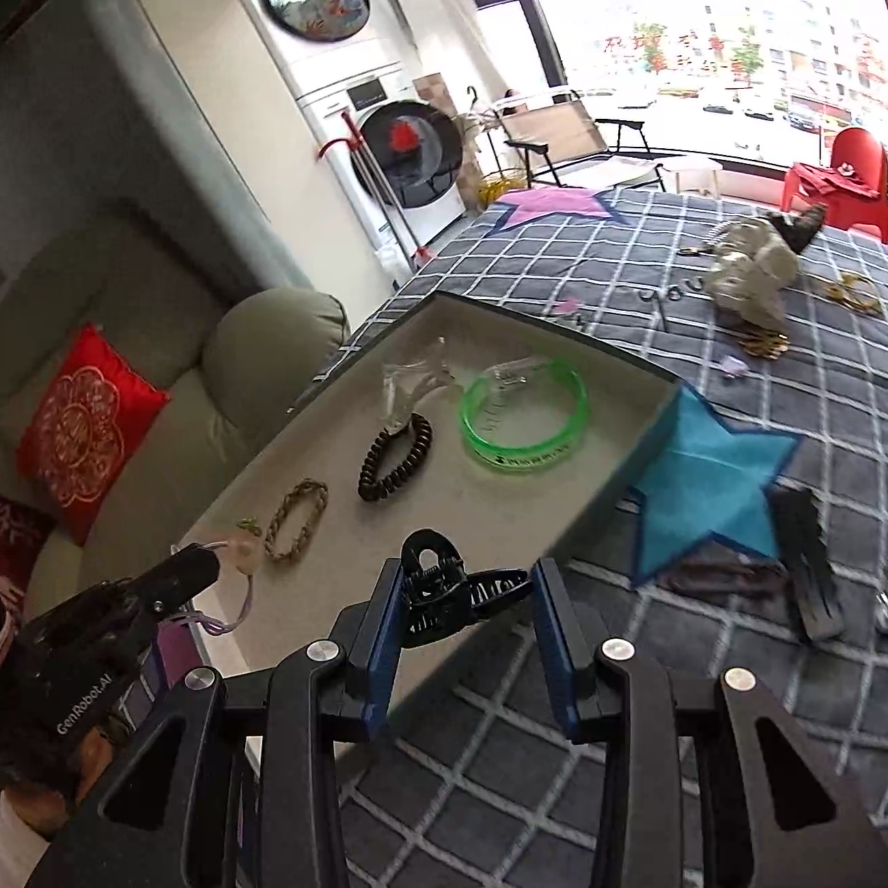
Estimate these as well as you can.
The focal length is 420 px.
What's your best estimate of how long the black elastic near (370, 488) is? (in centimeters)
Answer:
about 6.3 centimeters
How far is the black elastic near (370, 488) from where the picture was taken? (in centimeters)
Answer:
about 24.5 centimeters
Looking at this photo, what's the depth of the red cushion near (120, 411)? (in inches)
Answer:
about 26.3 inches
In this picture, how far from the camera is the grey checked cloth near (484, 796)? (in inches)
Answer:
about 5.7 inches
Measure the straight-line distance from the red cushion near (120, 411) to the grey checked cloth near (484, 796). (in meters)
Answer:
about 0.952 meters
